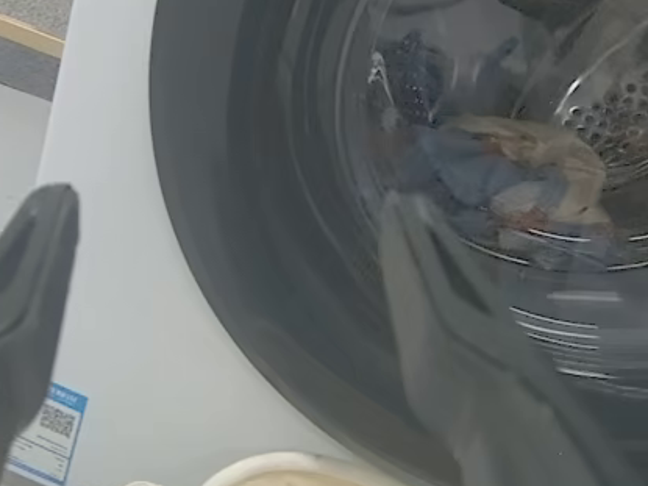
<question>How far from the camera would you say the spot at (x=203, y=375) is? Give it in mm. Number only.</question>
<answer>545</answer>
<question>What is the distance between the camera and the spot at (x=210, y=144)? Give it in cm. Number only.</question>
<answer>41</answer>
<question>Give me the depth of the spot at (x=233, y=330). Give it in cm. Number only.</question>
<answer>48</answer>
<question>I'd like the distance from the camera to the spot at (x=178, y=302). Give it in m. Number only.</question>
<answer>0.51</answer>
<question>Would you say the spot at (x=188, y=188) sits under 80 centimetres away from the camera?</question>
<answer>yes</answer>
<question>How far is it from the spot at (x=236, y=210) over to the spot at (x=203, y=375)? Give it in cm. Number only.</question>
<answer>16</answer>
